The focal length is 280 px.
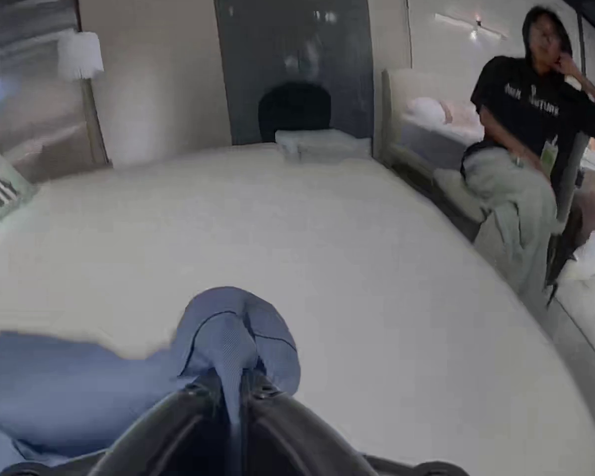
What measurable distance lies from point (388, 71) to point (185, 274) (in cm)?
277.0

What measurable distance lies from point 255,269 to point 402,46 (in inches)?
119.67

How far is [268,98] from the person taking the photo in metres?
1.767

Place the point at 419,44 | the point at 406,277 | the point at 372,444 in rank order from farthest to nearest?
the point at 419,44 → the point at 406,277 → the point at 372,444

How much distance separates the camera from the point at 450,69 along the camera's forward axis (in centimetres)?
250.6

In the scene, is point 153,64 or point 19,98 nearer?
point 19,98

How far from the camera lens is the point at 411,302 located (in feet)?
1.197

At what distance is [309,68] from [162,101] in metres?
1.464

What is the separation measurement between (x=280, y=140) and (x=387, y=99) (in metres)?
1.955

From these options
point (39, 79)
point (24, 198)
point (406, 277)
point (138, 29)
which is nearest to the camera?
point (406, 277)

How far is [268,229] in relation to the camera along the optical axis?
21.01 inches

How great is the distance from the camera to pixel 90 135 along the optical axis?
2.109 metres

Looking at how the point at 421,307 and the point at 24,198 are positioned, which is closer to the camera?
the point at 421,307

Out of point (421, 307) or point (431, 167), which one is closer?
point (421, 307)

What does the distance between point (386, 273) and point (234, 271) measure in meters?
0.233

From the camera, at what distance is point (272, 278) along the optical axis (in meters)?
0.406

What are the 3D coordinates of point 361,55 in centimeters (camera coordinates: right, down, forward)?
(71.6, -178.8, 242.7)

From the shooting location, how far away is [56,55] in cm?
148.9

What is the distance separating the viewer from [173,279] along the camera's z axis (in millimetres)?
401

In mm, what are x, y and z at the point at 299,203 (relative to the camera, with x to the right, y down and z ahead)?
(5, -76, 634)

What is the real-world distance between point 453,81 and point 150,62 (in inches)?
119.47

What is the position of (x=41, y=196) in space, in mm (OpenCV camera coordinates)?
(-1088, -200, 860)

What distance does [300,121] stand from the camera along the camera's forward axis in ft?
5.717
